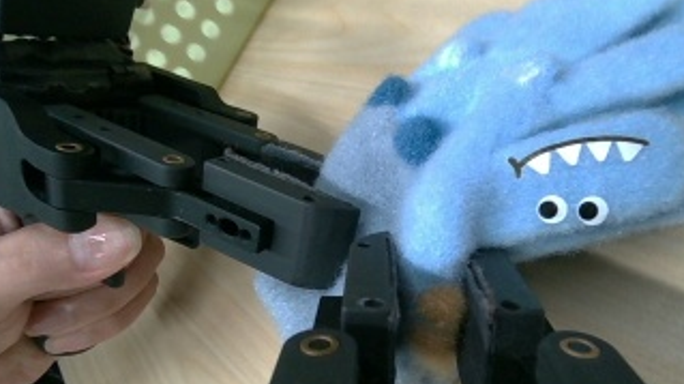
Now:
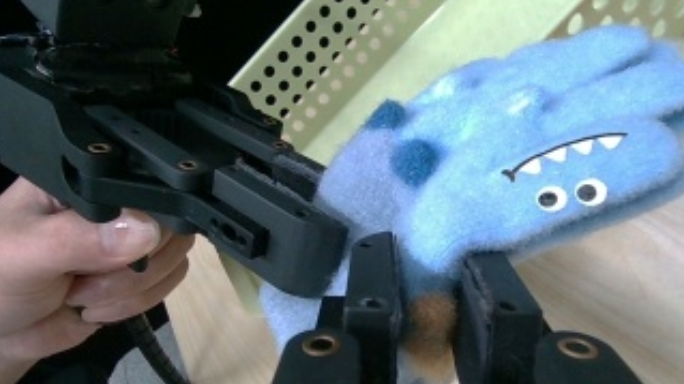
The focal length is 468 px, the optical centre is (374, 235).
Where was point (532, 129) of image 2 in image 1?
moved
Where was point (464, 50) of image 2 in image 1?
out of view
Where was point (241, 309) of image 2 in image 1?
hidden
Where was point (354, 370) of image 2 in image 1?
on the gripper
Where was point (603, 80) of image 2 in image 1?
moved
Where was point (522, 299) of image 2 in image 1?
on the gripper
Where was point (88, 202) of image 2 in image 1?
moved
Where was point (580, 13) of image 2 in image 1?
out of view
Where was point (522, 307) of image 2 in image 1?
on the gripper
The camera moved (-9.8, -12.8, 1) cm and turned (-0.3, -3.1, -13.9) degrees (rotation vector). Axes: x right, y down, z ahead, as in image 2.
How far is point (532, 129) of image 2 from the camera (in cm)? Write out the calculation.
Match in image 1: it moved, so can't triangulate
Depth by eye: about 9.2 cm
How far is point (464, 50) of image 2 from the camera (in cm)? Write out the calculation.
Match in image 1: out of view, so can't triangulate
Depth by eye: about 34.3 cm
